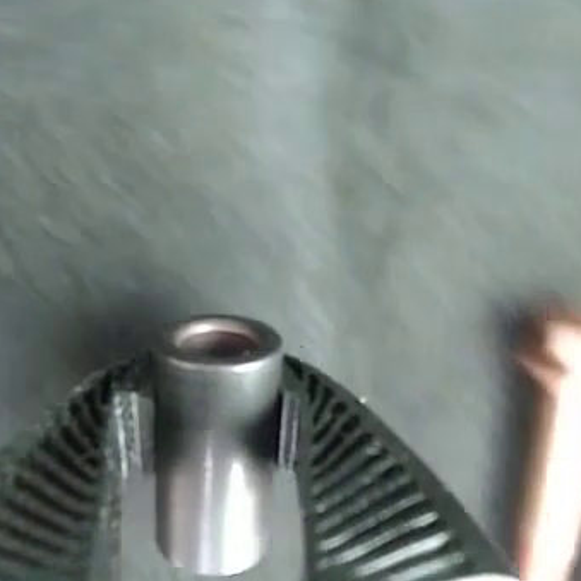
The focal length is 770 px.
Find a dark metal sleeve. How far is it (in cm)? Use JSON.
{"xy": [215, 446], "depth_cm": 12.1}
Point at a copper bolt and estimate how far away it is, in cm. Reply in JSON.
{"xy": [571, 437], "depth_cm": 17.7}
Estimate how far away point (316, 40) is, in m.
0.139
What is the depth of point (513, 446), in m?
0.175
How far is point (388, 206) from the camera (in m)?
0.151
